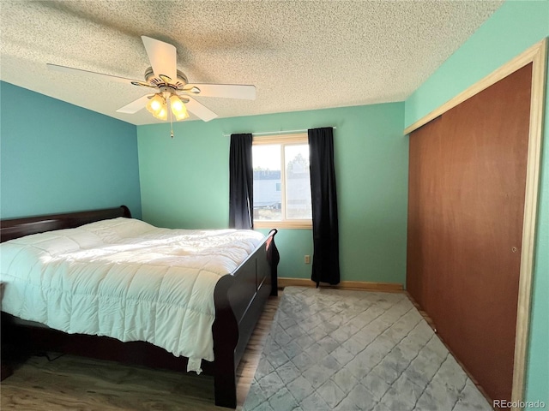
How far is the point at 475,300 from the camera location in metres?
1.54

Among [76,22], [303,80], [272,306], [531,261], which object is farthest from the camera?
[272,306]

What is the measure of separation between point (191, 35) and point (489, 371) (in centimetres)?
298

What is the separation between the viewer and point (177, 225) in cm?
339

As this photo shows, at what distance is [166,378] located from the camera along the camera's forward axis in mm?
1580

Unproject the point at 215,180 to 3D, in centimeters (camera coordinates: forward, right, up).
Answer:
(323, -90, 39)

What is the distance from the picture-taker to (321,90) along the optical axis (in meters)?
2.31

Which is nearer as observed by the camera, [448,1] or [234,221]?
[448,1]

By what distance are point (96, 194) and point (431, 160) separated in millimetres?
4008

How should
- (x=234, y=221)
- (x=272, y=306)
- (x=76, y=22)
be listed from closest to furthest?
(x=76, y=22)
(x=272, y=306)
(x=234, y=221)

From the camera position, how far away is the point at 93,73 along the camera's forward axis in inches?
54.9

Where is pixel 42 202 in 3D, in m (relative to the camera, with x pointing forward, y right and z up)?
(2.22, -2.44, 0.03)

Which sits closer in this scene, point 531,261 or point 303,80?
point 531,261

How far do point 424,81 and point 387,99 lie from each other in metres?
0.48

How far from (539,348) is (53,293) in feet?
9.50

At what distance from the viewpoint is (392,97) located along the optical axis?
254 centimetres

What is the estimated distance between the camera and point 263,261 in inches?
92.7

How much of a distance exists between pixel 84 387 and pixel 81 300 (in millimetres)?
657

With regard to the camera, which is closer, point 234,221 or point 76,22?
point 76,22

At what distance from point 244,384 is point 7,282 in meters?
1.93

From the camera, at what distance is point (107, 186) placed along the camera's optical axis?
2.92 metres

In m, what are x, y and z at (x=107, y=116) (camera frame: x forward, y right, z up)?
(2.92, -2.31, 1.24)

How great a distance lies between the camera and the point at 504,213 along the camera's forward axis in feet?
4.16
